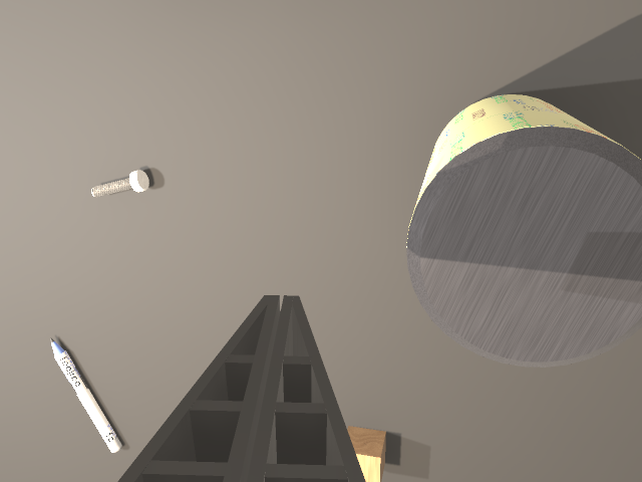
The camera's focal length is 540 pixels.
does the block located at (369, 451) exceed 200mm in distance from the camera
Yes.
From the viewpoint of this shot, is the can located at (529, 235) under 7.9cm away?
No.
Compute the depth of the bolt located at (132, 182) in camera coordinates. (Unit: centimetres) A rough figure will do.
In camera coordinates, the bolt located at (132, 182) has a depth of 29cm.
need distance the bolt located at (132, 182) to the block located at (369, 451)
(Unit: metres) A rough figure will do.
The estimated distance from the block located at (369, 451) to the bolt located at (132, 182) is 0.19m.
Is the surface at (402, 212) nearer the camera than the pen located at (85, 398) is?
Yes.
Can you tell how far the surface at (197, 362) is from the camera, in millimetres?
The surface at (197, 362) has a depth from the camera of 327mm.
